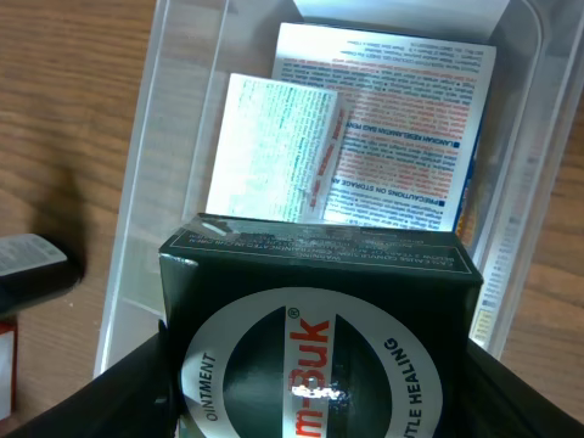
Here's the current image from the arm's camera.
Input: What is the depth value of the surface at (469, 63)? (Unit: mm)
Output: 167 millimetres
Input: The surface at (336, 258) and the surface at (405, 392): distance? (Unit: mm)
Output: 28 millimetres
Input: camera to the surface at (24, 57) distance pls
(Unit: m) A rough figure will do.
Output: 0.27 metres
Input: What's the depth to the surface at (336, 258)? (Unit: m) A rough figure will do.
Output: 0.07 metres
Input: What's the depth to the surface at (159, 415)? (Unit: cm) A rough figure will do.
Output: 7 centimetres
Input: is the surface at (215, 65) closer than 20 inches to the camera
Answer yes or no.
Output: yes
